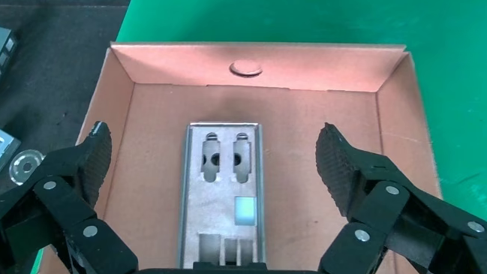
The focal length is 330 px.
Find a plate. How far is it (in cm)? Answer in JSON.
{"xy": [225, 195], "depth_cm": 19.2}
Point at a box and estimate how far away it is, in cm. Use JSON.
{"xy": [255, 67], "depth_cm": 21.8}
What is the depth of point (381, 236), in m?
0.09
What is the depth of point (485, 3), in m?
0.24
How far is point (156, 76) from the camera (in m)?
0.24
